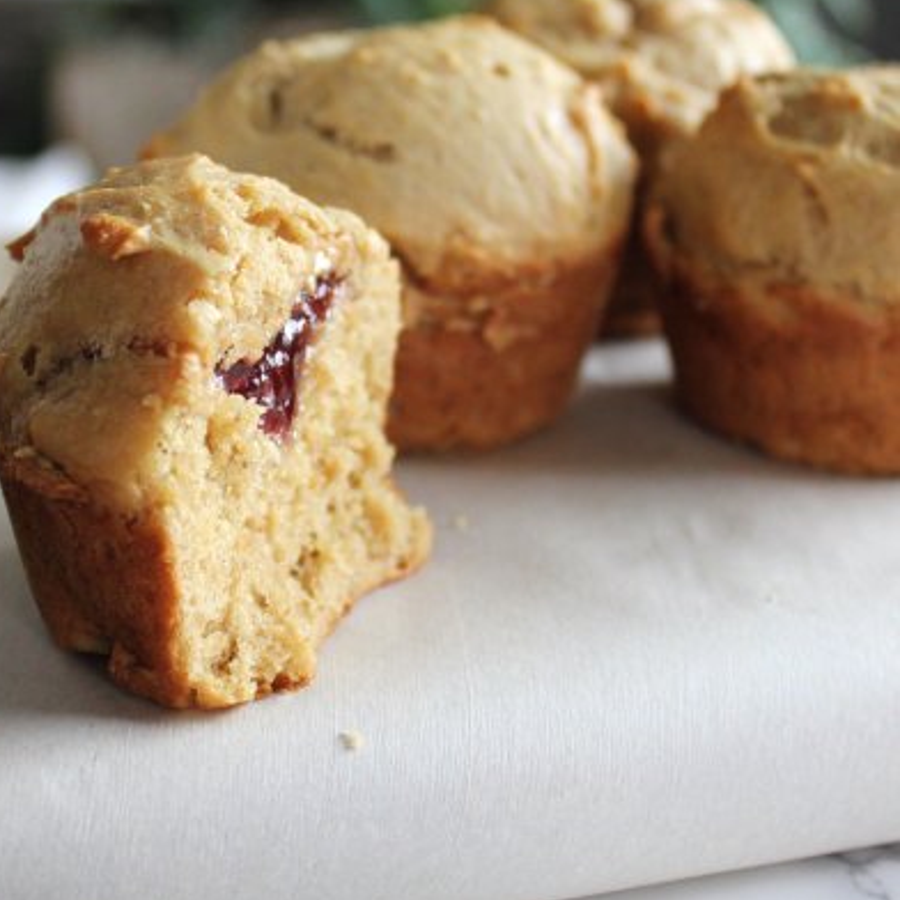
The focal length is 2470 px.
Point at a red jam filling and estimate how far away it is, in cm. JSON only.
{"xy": [281, 361], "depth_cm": 29.6}
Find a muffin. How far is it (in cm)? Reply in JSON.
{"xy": [198, 428], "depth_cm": 28.3}
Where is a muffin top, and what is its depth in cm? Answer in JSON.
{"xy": [425, 141], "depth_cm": 34.2}
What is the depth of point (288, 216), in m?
0.298
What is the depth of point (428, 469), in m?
0.357
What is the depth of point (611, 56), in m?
0.389
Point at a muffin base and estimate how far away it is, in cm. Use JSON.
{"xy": [148, 588], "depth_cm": 28.3}
